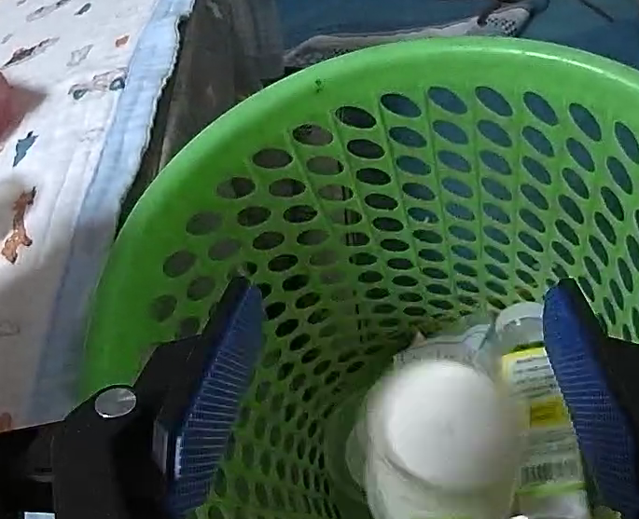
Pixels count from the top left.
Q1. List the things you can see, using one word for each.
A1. basket, bottle, label, gripper, cloth

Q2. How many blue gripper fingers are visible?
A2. Two fingers

Q3. how far apart point x=187, y=473 and the green basket seen at x=491, y=102
Answer in inches.
A3. About 9.1 in.

Q4. Looking at this photo, what's the depth of point x=387, y=257? Answer in inches.
A4. About 13.9 in.

Q5. depth of point x=605, y=189
Answer in inches.
A5. About 10.0 in.

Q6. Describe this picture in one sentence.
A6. A gripper with two blue ribbed fingers reaches into a green plastic basket with oval holes that holds a white-topped item and a bottle with a label, next to a white cloth with printed figures and a blue border.

Q7. Depth reading at the green basket seen at x=491, y=102? Answer in inches.
A7. About 10.2 in.

